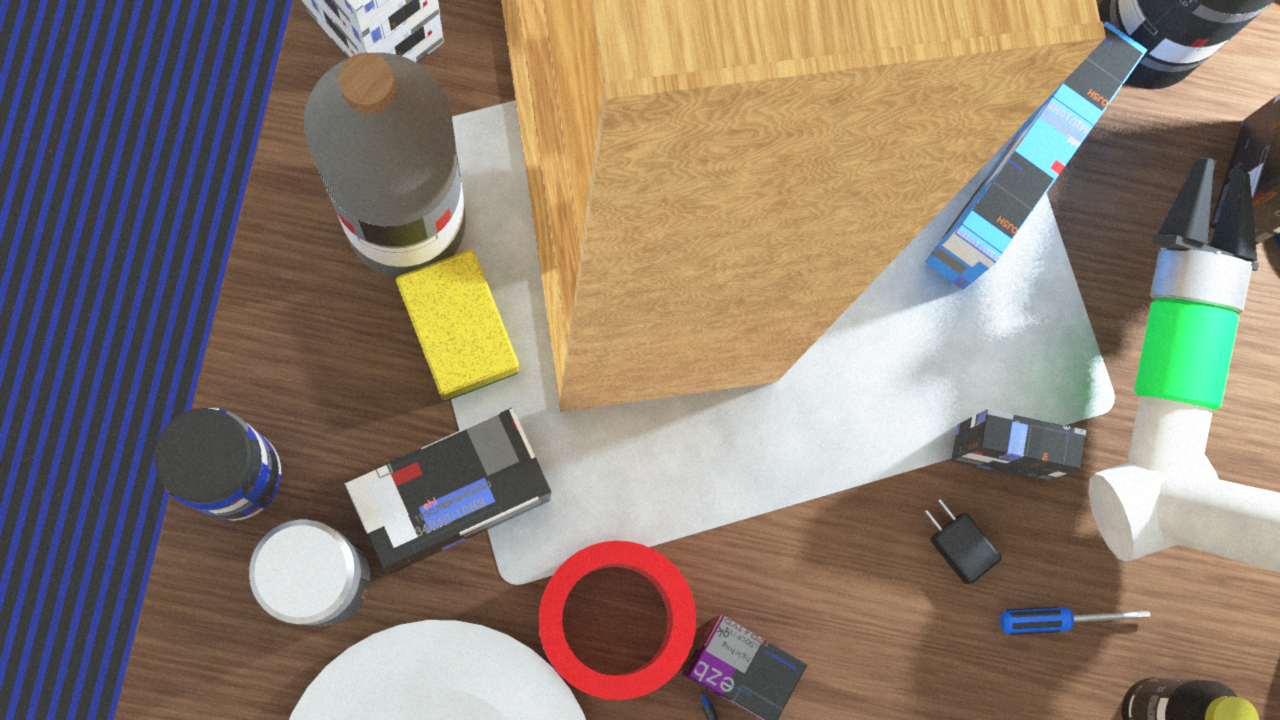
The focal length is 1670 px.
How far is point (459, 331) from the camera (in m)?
1.18
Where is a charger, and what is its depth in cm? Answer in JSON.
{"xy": [964, 546], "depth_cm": 119.3}
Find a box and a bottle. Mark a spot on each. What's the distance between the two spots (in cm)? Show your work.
Box: at (744, 669), depth ≈ 113.4 cm
Bottle: at (388, 160), depth ≈ 96.9 cm
Offset across the image ≈ 39.2 cm
Depth offset = 113.4 - 96.9 = 16.5 cm
Straight-line distance = sqrt(offset across the image^2 + depth offset^2) = sqrt(39.2^2 + 16.5^2) = 42.5 cm
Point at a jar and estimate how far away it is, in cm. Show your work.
Position in the image: (217, 464)
Edges: (199, 509), (237, 416)
Size in pixels = sqrt((237 - 199)^2 + (509 - 416)^2) = 100 px
Real size ≈ 6.4 cm
Depth = focal length * real size / size in pixels = 1670 * 6.4 / 100 = 106.9 cm
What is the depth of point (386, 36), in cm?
115.6
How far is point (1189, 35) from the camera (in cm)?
117.5
